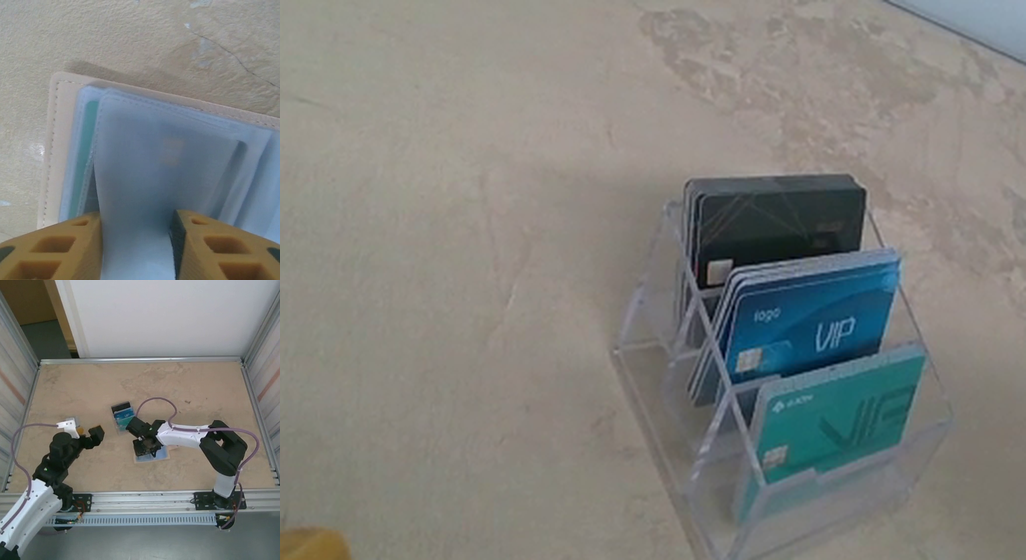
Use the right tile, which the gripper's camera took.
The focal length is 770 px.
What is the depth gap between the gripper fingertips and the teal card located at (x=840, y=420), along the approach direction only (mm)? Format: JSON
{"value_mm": 163}
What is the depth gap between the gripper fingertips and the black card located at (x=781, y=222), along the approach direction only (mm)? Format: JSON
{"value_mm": 198}
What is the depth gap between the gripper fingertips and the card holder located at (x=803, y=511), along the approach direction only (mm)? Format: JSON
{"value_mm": 143}
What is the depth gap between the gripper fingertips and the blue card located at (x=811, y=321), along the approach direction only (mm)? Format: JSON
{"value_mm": 179}
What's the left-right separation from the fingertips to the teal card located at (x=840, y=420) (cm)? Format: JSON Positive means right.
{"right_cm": 4}
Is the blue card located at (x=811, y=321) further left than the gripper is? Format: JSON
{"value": false}
